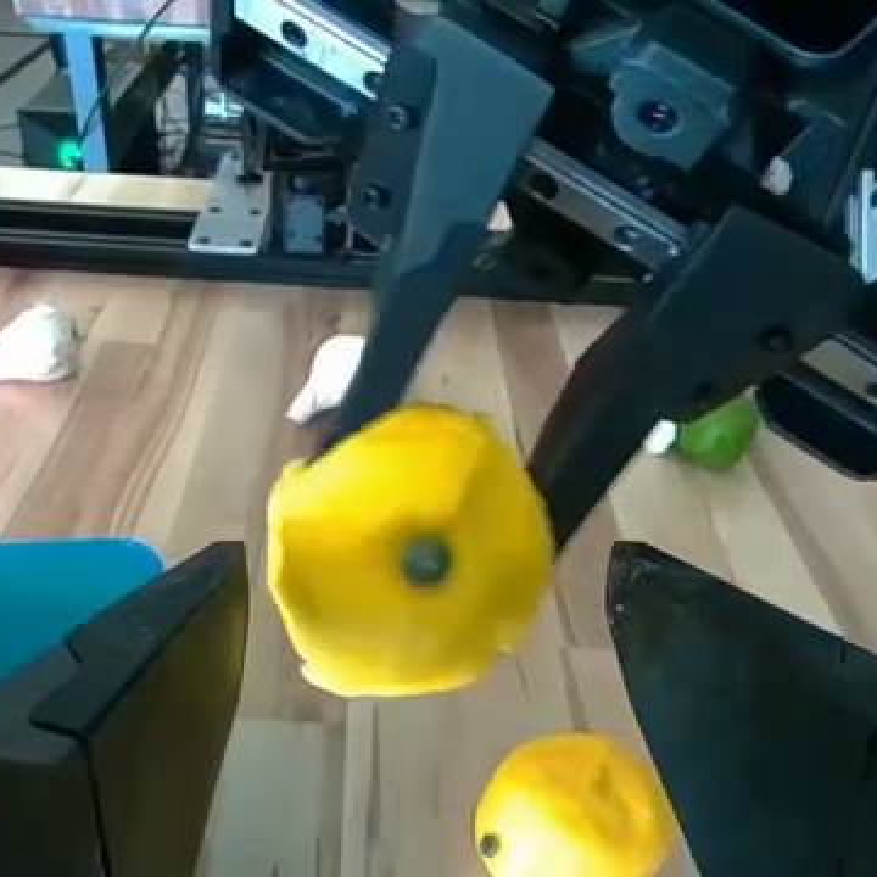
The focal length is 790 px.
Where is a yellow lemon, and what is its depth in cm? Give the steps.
Position in the image: (412, 546)
Endpoints: (278, 608), (542, 502)
Apparent span = √((542 − 278)² + (608 − 502)²) = 284 px
Physical span ≈ 4.2 cm
Distance from the camera = focal length × physical span ÷ apparent span = 790 × 4.2 ÷ 284 = 11.7 cm
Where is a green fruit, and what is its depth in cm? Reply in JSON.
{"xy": [714, 437], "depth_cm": 41.7}
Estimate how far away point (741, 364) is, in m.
0.139
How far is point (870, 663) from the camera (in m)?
0.070
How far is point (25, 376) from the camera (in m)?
0.453
